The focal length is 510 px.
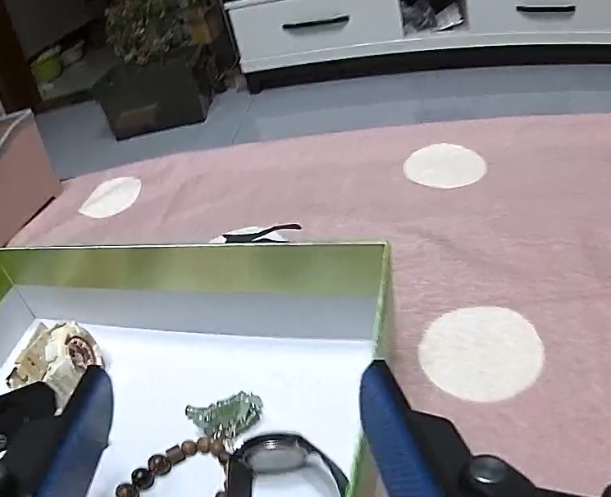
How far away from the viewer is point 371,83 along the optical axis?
1.750m

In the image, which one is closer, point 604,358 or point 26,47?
point 604,358

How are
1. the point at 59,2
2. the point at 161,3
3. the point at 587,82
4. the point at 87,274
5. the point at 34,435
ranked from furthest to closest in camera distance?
the point at 59,2, the point at 161,3, the point at 587,82, the point at 87,274, the point at 34,435

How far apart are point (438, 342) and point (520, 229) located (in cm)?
12.0

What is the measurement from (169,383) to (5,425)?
6.04 inches

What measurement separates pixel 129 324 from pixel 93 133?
184.8cm

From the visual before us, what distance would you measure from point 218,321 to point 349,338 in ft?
0.262

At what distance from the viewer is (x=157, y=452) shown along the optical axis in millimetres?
250

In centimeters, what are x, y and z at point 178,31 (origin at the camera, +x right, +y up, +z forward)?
(-48.1, 85.5, 181.1)

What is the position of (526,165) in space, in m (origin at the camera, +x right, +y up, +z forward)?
(0.192, 0.070, 0.404)

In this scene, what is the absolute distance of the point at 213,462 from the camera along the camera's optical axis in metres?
0.241

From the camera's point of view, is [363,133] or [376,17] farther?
[376,17]

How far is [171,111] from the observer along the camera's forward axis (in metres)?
1.725

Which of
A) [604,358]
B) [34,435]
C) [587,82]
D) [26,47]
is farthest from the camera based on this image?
[26,47]

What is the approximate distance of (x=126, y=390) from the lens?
286 millimetres

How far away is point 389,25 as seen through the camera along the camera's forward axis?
161.3 centimetres

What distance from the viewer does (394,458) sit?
0.315ft

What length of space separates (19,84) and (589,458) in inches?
116.21

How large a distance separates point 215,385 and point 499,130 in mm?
348

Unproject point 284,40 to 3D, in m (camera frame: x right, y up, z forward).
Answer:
(-0.059, 0.734, 1.683)

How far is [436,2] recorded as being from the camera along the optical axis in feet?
5.404

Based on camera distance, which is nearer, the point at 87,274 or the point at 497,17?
the point at 87,274

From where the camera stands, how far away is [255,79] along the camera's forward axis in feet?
5.969
